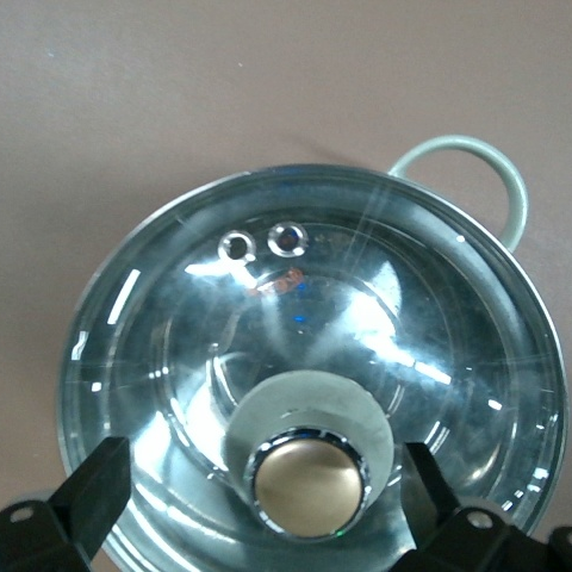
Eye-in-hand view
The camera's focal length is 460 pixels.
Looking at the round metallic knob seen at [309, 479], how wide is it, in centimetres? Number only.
3.8
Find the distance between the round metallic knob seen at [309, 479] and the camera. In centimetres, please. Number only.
15.7
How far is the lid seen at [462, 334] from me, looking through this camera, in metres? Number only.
0.222
